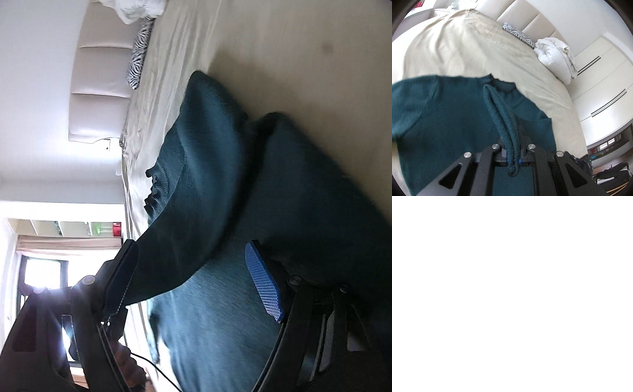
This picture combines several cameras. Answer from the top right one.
- Which lies at the greater depth: the zebra-print pillow near 520,35 or the dark teal knit sweater near 445,114?
- The zebra-print pillow.
- Based on this photo, what's the distance between the spot at 509,155 and the beige bed near 464,45? Roughly is fine. Don't use digits.
- Four hundred seventy-one millimetres.
- How far away does the spot at 509,155 sit from the point where this was shot? Roughly is fine. Don't use digits.
- Seventy-four millimetres.
- Does the camera see the spot at 522,91 from a shorter distance than the bundled white duvet near 556,54?
- Yes.
- The beige bed near 464,45 — depth? Roughly is fine. Don't use digits.
- Three hundred twenty-eight millimetres.
- Give me the range from the camera to the spot at 548,106. Roughly is fine. Don't use digits.
- Five hundred sixty-six millimetres.
